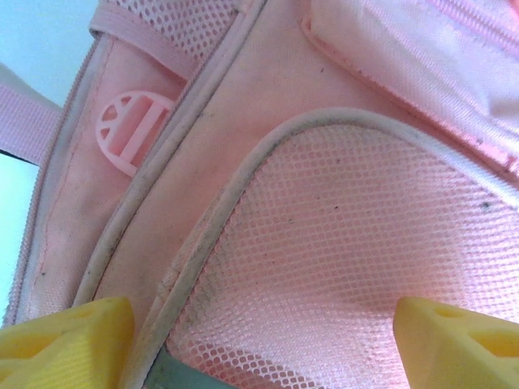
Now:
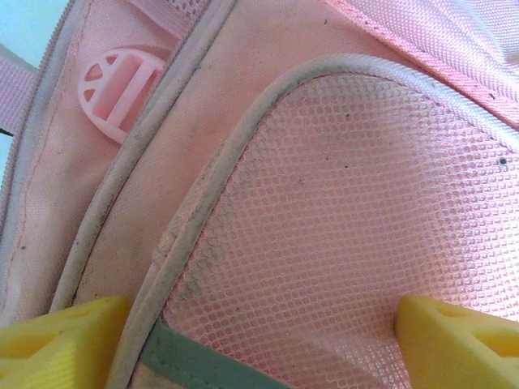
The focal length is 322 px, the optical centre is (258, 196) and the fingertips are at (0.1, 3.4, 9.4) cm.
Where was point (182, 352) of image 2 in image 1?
[182, 380]
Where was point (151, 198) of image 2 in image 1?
[157, 231]
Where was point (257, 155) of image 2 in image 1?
[253, 198]
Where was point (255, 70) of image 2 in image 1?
[254, 116]
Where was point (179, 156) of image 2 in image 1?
[183, 194]
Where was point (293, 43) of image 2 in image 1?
[291, 90]
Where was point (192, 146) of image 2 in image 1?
[195, 185]
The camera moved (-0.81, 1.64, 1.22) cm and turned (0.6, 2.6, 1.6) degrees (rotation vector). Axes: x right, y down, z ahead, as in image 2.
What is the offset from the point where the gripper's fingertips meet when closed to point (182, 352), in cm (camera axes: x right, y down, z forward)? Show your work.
Same point in image 1: (182, 380)
Lens distortion: small
Without the rotation = (182, 380) rotated by (-0.6, -2.6, -1.6) degrees = (171, 389)
Disparity in y = 389 - 352 = 37 px
Pixels from centre = 389 - 196 = 193 px
Depth = (focal length * move down - pixels from centre * move ahead) / disparity = (322 * 1.64 - 193 * 1.22) / 37 = (528.08 - 235.46) / 37 = 292.62 / 37 = 7.9 cm
Right of the camera = (x - centre x) * depth / focal length = (182 - 258) * 7.9 / 322 = -1.9 cm
Down from the camera = (y - centre y) * depth / focal length = (352 - 196) * 7.9 / 322 = 3.8 cm
Offset = (right, down, depth) - fingertips = (-1.9, 3.8, 7.9) - (0.1, 3.4, 9.4) = (-2.0, 0.4, -1.5) cm
If I closed now, would that point be between the fingertips? maybe
